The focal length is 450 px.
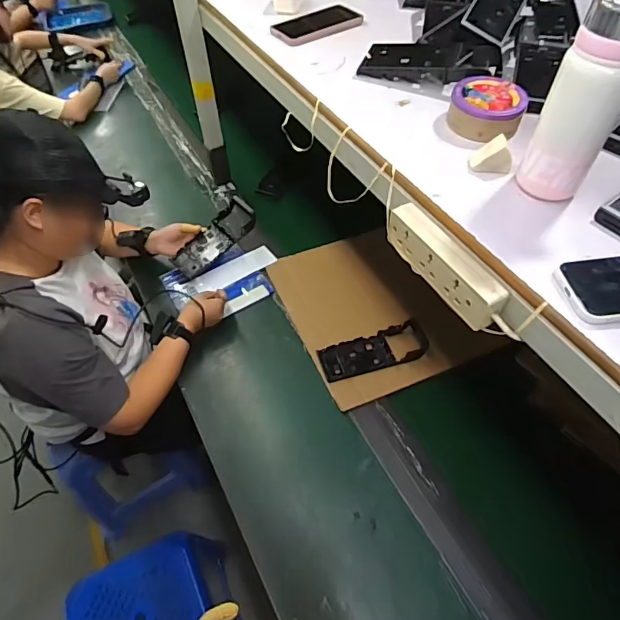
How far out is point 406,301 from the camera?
1.008 meters

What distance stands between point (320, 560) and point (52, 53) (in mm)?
2051

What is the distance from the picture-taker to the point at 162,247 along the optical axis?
1.055 meters

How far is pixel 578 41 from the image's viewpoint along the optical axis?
0.431 metres

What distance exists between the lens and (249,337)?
3.253ft

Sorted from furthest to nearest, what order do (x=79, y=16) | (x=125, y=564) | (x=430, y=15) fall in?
(x=79, y=16)
(x=125, y=564)
(x=430, y=15)

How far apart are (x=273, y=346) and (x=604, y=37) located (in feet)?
2.410

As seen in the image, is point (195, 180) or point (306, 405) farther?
point (195, 180)

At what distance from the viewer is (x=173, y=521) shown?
4.542ft

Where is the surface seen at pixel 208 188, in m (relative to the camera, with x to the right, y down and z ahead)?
(-0.293, -0.352, 1.311)

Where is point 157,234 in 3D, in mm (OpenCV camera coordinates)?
(-355, -176, 1052)

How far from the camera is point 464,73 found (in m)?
0.662

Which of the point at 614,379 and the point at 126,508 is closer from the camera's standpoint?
the point at 614,379

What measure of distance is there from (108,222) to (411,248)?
0.860 meters

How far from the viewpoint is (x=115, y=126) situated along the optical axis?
1.598 meters

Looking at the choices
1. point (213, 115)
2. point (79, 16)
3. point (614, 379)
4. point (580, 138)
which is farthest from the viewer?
point (79, 16)

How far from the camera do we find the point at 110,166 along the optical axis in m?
1.394

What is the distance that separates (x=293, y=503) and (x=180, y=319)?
420mm

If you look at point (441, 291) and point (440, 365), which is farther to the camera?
point (440, 365)

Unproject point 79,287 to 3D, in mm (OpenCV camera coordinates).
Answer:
(-465, -45, 913)

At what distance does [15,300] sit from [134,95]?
1.257m

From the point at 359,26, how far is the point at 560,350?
0.697m

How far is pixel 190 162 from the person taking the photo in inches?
54.57
